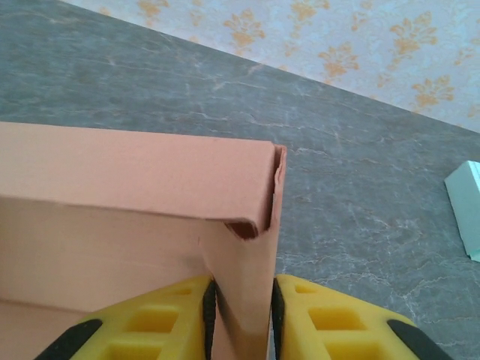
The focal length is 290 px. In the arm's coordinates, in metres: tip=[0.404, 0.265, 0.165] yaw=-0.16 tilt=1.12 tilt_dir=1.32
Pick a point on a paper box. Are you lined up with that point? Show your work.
Paper box: at (193, 189)
Spot straight below the gripper: (244, 287)
Error right in the image ≈ -0.018 m
Error up in the image ≈ 0.012 m
Image right, in the arm's axes = (cos(yaw), sin(yaw)) = (cos(-0.16), sin(-0.16)) = (0.987, -0.159)
Image up, in the arm's axes = (-sin(yaw), cos(yaw)) = (0.159, 0.987)
Move = error right × image right + error up × image up = -0.018 × (0.987, -0.159) + 0.012 × (0.159, 0.987) = (-0.016, 0.015) m
Target = tip + move = (0.404, 0.265) + (-0.016, 0.015) = (0.388, 0.280) m
Distance to move = √((-0.016)² + 0.015²) = 0.022 m
Lined up (within 0.02 m)? 0.022 ≥ 0.02, so no
